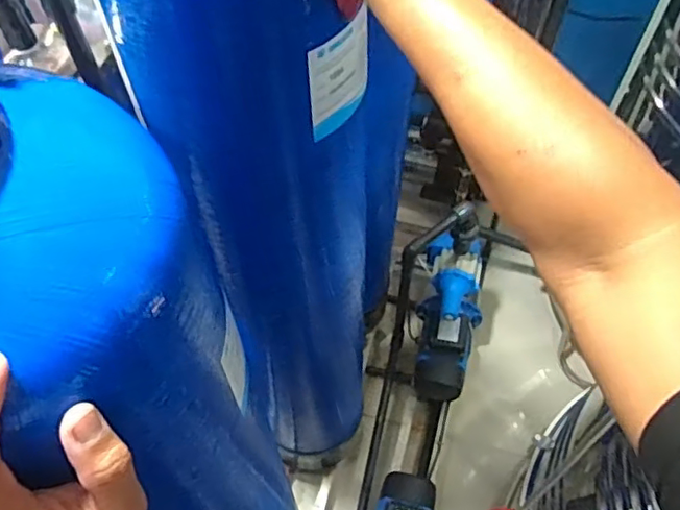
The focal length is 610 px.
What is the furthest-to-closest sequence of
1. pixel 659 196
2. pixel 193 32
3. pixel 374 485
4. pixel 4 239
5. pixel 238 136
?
1. pixel 374 485
2. pixel 238 136
3. pixel 193 32
4. pixel 659 196
5. pixel 4 239

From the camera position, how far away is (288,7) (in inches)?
21.07

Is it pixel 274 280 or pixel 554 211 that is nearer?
pixel 554 211

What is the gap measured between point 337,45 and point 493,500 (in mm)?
1374

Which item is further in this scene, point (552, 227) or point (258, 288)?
point (258, 288)

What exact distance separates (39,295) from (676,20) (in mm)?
1205

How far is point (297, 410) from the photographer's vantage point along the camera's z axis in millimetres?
1302

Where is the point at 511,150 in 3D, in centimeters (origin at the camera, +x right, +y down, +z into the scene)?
(9.9, -5.9, 35.4)

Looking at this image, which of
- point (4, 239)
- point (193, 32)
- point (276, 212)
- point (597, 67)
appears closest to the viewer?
point (4, 239)

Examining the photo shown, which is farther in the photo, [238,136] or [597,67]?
[597,67]

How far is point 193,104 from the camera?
60.4 cm

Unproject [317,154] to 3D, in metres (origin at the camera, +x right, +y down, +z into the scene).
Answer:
(-0.025, -0.111, 0.704)

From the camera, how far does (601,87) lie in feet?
5.986

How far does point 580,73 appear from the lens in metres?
1.882

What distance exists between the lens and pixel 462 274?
59.05 inches

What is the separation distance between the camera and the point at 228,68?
582mm

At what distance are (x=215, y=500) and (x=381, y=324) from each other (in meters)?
1.171

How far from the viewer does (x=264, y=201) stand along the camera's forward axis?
75.6 centimetres

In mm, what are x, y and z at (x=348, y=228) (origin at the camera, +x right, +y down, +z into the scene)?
(13, -34, 861)

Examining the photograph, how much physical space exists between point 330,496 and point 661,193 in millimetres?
1381

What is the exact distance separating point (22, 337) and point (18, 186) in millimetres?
67

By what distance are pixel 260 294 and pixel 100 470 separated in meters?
0.632

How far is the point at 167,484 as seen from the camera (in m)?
0.544
